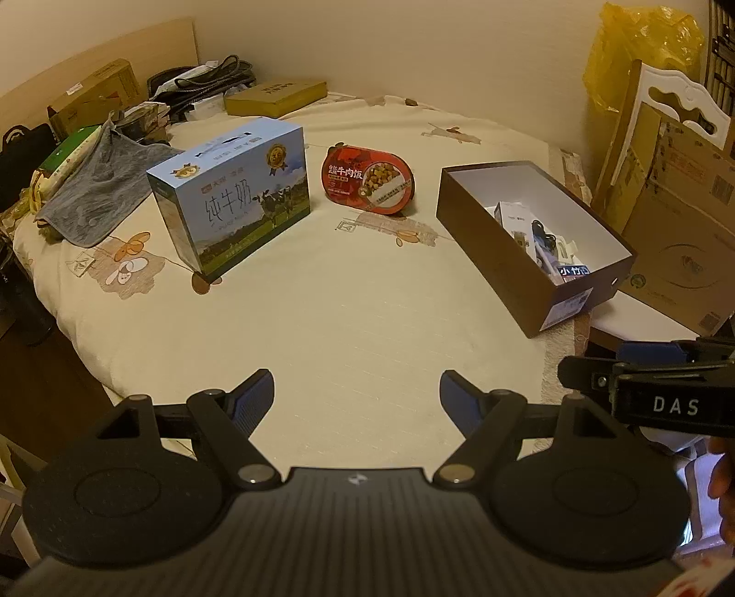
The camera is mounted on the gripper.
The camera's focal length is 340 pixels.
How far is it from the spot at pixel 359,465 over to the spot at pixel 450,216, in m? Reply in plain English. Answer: The estimated distance from the spot at pixel 450,216 to the spot at pixel 359,465 is 0.488 meters.
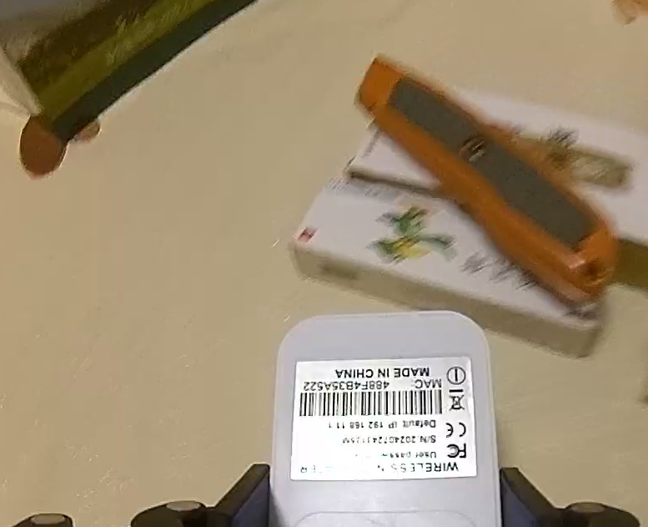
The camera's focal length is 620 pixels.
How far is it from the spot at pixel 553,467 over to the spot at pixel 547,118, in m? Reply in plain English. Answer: The estimated distance from the spot at pixel 547,118 to the spot at pixel 553,467 is 0.150 meters.
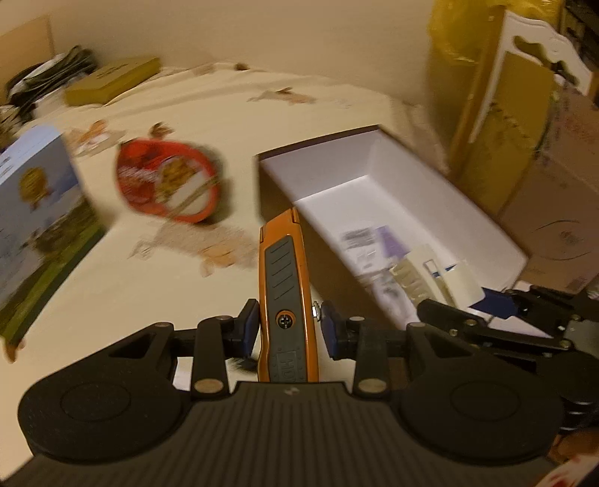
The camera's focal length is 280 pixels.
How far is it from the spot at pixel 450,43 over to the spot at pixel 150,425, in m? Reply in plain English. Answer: The estimated distance from the spot at pixel 150,425 to the spot at pixel 450,43 is 0.891 meters.
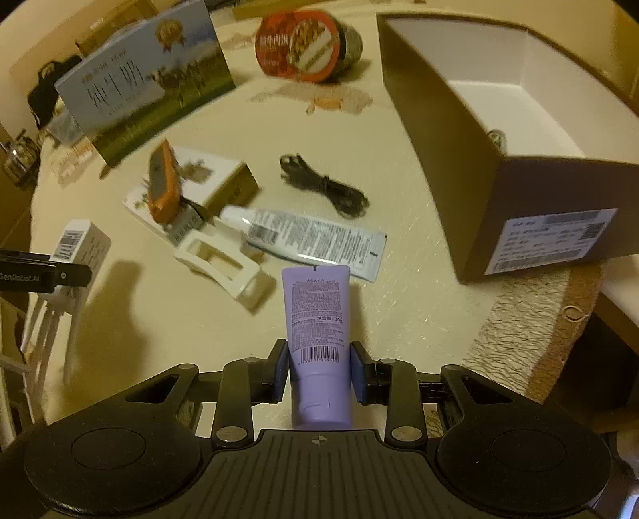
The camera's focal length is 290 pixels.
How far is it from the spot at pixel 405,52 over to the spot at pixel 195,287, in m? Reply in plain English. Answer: The estimated distance from the spot at pixel 195,287 to the spot at pixel 405,52 is 0.290 meters.
